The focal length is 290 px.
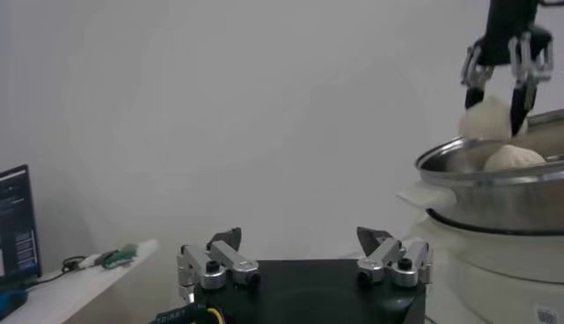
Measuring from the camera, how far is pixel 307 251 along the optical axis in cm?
70.4

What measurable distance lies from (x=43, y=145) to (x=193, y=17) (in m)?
0.48

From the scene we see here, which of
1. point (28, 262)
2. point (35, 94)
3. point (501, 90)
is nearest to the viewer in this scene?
point (28, 262)

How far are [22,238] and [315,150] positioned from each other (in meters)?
0.66

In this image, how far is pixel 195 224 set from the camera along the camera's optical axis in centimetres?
70.8

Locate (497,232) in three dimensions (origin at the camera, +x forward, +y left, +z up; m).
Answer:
(0.314, -0.233, -0.075)

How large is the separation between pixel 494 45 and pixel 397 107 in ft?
0.95

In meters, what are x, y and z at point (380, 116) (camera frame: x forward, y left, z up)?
(0.666, -0.220, 0.111)

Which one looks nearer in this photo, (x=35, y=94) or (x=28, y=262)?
(x=28, y=262)

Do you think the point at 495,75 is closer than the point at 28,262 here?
No

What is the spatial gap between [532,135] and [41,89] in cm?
103.4

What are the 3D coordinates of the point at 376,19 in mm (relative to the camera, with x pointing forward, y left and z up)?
(645, -206, 325)

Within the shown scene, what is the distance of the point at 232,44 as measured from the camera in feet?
2.18

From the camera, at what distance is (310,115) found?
2.204ft

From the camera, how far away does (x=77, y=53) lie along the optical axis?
0.68 metres

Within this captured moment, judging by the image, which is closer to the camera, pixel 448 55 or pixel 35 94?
pixel 448 55

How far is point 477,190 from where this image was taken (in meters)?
0.32

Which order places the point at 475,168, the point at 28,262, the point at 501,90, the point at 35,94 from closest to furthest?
the point at 475,168 → the point at 28,262 → the point at 501,90 → the point at 35,94

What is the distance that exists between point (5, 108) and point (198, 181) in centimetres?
50.7

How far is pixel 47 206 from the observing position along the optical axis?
0.72m

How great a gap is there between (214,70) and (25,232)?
21.03 inches

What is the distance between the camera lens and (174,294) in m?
0.73

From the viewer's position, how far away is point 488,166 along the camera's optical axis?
1.489ft
